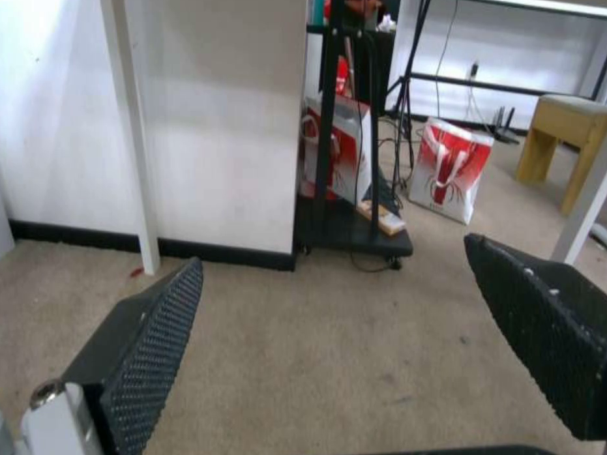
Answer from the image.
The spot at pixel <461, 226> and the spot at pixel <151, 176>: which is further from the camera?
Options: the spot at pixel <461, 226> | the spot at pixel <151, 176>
the spot at pixel <461, 226>
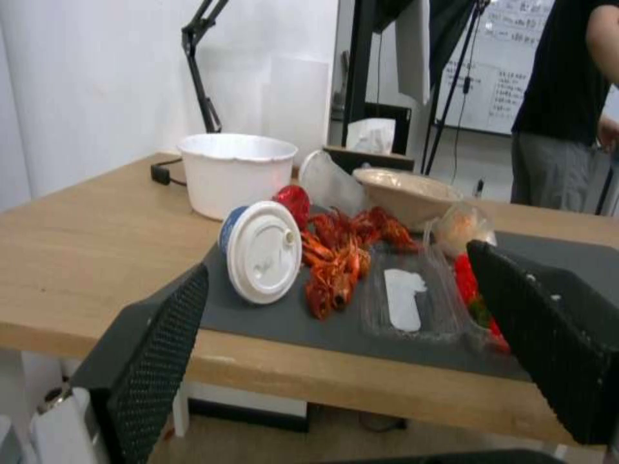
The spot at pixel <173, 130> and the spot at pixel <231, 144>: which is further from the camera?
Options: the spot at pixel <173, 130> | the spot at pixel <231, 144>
the spot at pixel <173, 130>
